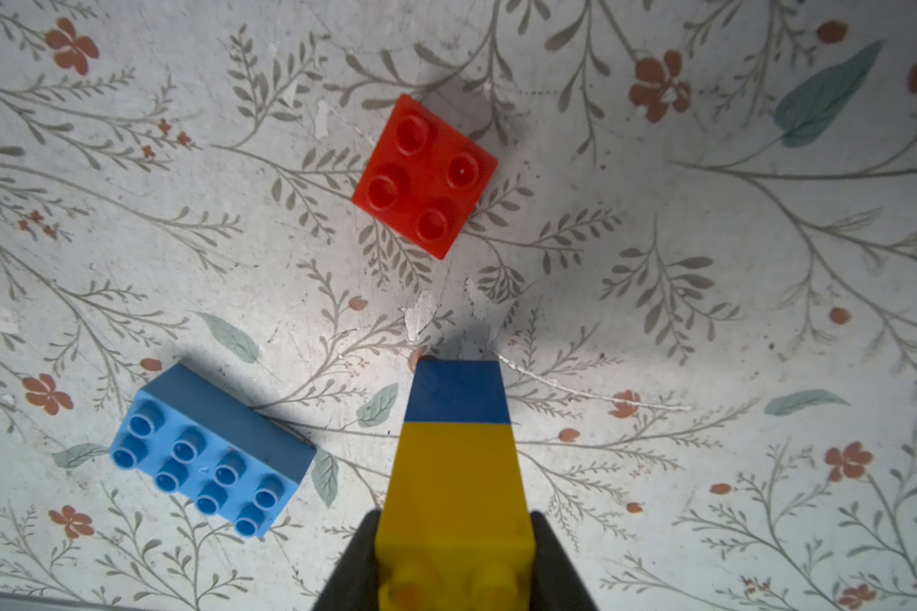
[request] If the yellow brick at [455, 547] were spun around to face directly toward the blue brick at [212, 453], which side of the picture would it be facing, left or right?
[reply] left
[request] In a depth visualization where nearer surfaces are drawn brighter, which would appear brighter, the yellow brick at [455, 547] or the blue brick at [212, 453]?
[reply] the yellow brick
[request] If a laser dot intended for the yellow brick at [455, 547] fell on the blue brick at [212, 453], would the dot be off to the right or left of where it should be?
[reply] left
